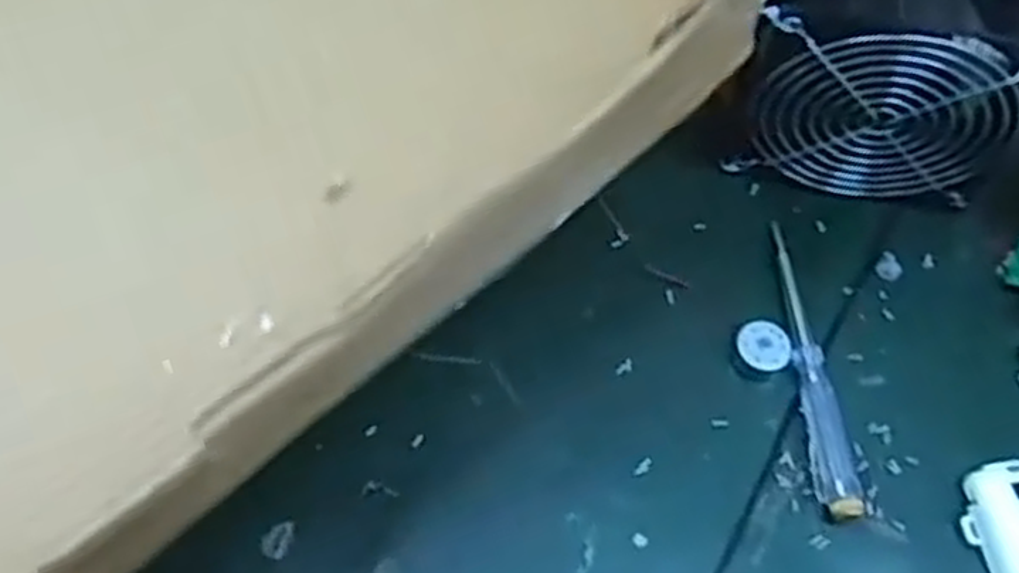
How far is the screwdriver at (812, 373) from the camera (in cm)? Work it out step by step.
Opposite edges: (770, 226), (851, 522)
True size across the line of sight ≈ 13.7 cm
Size in pixels = √((851 − 770)² + (522 − 226)²) = 307 px
Focal length ≈ 1060 px
Depth = focal length × true size / size in pixels = 1060 × 13.7 / 307 = 47.3 cm
